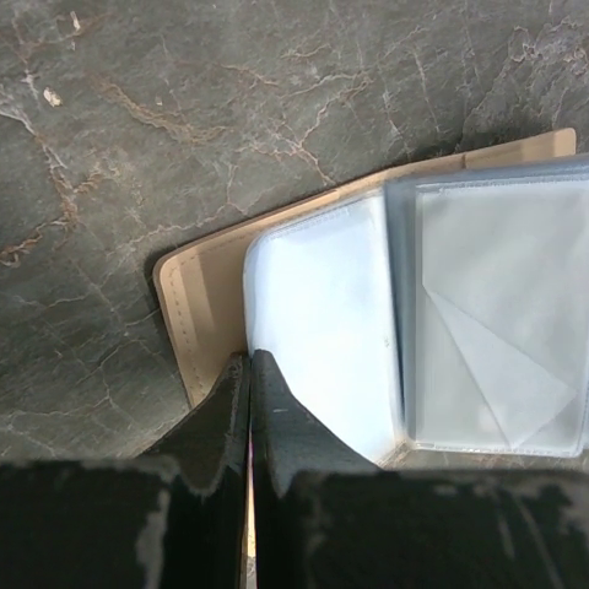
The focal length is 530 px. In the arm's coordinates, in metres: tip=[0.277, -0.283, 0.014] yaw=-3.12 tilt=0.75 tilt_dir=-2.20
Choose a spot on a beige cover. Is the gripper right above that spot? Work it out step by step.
Beige cover: pixel (201, 313)
Going straight down, the gripper lands at: (241, 355)
Error right in the picture ≈ -0.013 m
Error up in the picture ≈ 0.016 m
Picture right, in the arm's axes = (cos(yaw), sin(yaw)) = (cos(-3.12), sin(-3.12)) = (-1.000, -0.022)
Picture up, in the arm's axes = (-sin(yaw), cos(yaw)) = (0.022, -1.000)
Move = error right × picture right + error up × picture up = -0.013 × (-1.000, -0.022) + 0.016 × (0.022, -1.000) = (0.013, -0.016) m
Goal = tip + move = (0.277, -0.283) + (0.013, -0.016) = (0.290, -0.299) m
Distance to move = √(0.013² + (-0.016)²) = 0.021 m
Lined up (within 0.02 m)? 0.021 ≥ 0.02, so no
